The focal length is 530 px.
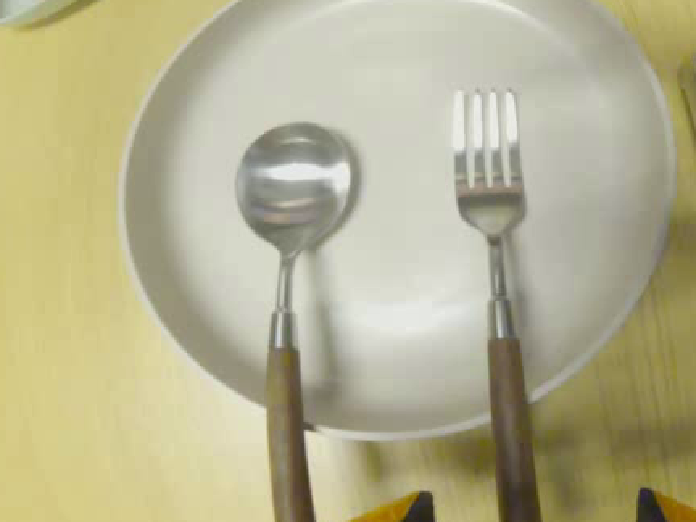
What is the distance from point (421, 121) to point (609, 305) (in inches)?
4.23

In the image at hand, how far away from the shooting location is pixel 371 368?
0.613ft

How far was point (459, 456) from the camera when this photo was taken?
7.20 inches

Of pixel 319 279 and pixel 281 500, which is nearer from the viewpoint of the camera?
pixel 281 500

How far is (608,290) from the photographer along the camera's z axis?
0.519 ft

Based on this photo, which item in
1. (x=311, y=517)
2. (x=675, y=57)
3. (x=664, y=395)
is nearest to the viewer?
(x=311, y=517)

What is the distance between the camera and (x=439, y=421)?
160 mm

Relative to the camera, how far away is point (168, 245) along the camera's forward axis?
201 mm

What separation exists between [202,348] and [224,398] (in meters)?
0.038

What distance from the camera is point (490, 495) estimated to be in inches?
6.98

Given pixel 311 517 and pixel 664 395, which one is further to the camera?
pixel 664 395

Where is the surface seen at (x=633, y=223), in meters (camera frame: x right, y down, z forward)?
(0.096, -0.017, 0.161)

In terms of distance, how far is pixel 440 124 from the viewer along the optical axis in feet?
0.649

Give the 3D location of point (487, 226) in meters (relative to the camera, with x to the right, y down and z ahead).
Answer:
(0.050, -0.015, 0.186)

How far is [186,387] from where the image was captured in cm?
21.3

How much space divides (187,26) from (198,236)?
0.434 feet

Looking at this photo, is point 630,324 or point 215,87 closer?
point 630,324

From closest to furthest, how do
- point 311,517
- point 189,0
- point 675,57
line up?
point 311,517
point 675,57
point 189,0

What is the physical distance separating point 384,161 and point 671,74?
133 mm

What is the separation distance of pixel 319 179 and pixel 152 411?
133mm

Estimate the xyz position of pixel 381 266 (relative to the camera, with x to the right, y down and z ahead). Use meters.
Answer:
(0.012, 0.002, 0.196)

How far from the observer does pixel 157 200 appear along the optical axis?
0.666ft
